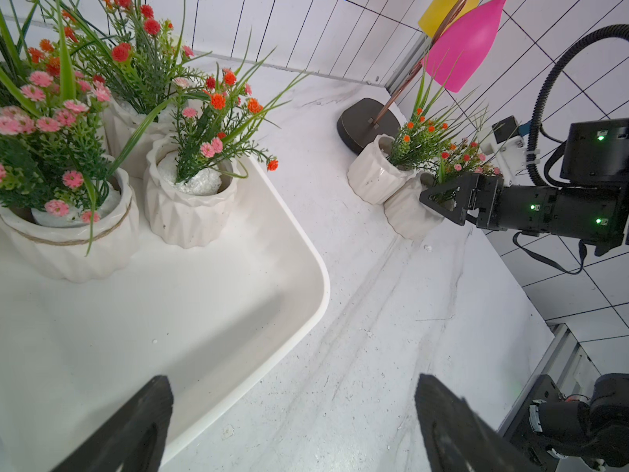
> Left or right: which way must the jaws travel to line up with the white tray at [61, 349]?
left
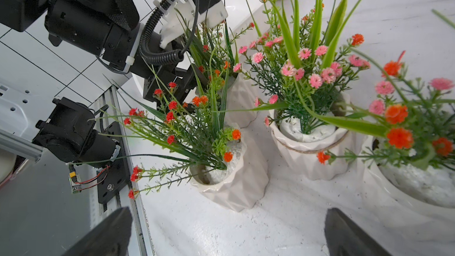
> Left or right: which way must the jaws travel to line up with the pot at [424, 221]?
right
